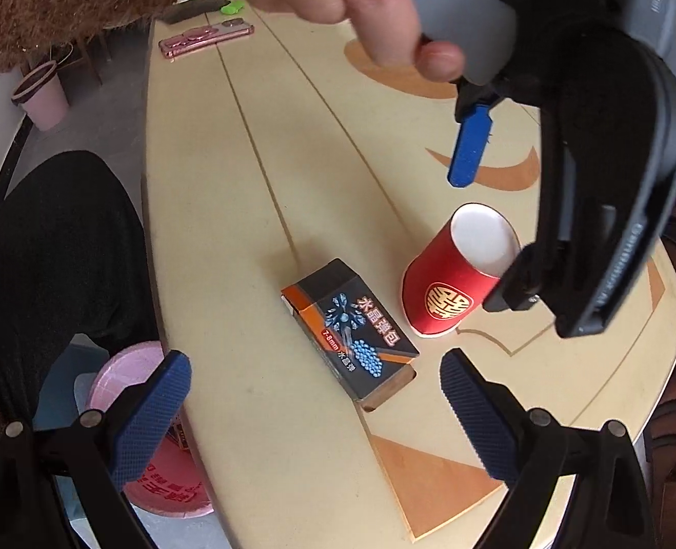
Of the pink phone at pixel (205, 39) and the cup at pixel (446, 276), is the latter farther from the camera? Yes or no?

No.

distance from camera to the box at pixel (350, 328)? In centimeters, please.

I'd say 20.3 cm.

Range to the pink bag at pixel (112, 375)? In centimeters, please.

It's 35.8 cm away.

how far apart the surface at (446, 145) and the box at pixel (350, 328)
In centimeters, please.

roughly 25.7 cm

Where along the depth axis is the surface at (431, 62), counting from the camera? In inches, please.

About 2.9 in.

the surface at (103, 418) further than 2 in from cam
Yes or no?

Yes.

